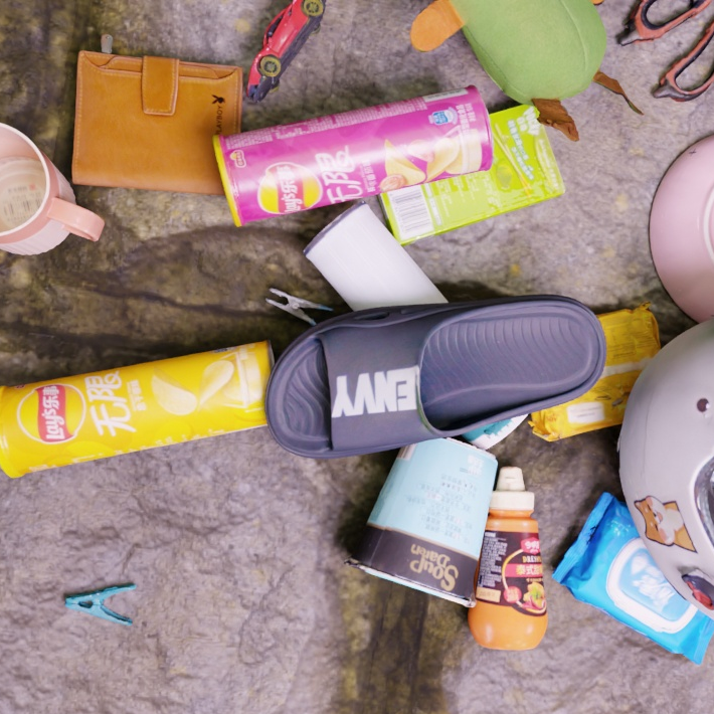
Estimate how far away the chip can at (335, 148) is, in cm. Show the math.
Opposite edges: (222, 182), (489, 121)
True size parallel to the image plane ≈ 21.7 cm
Size in the image = sqrt((489 - 222)^2 + (182 - 121)^2) = 274 px
Focal length ≈ 920 px
Depth = focal length * true size / size in the image = 920 * 21.7 / 274 = 72.9 cm
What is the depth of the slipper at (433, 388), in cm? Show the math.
Opposite edges: (266, 397), (605, 347)
True size parallel to the image plane ≈ 25.6 cm
Size in the image = sqrt((605 - 266)^2 + (397 - 347)^2) = 343 px
Depth = focal length * true size / size in the image = 920 * 25.6 / 343 = 68.7 cm
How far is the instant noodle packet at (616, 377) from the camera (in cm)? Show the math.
Opposite edges: (647, 303), (551, 441)
True size parallel to the image plane ≈ 14.6 cm
Size in the image = sqrt((647 - 551)^2 + (441 - 303)^2) = 168 px
Depth = focal length * true size / size in the image = 920 * 14.6 / 168 = 80.0 cm
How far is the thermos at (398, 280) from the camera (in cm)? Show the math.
Opposite edges: (330, 223), (510, 433)
True size parallel to the image plane ≈ 22.9 cm
Size in the image = sqrt((510 - 330)^2 + (433 - 223)^2) = 277 px
Depth = focal length * true size / size in the image = 920 * 22.9 / 277 = 76.1 cm
